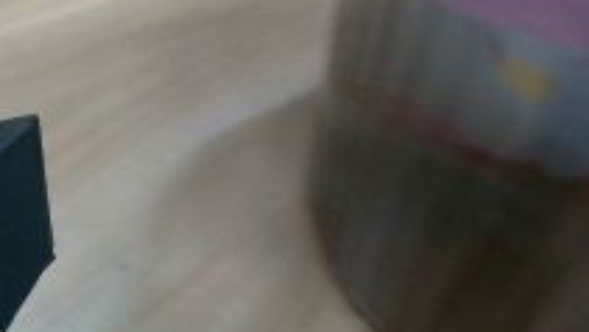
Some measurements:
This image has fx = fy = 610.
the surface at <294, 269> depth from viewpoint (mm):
209
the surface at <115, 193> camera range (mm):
219
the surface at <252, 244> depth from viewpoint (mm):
213
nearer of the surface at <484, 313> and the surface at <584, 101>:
surface at <584, 101>
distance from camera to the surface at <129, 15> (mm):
296
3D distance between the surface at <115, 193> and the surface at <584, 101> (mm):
157
